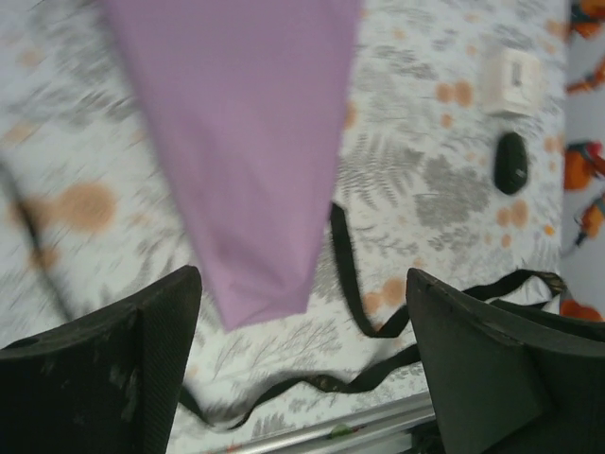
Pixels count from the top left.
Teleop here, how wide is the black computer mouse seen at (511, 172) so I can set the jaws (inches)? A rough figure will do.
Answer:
2 inches
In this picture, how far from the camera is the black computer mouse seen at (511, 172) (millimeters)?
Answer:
547 millimeters
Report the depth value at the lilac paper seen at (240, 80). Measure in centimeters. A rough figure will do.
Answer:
37 centimeters
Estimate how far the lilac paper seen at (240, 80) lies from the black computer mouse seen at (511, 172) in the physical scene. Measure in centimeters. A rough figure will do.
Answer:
42 centimeters
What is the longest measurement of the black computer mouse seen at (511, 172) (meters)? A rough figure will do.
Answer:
0.10 meters
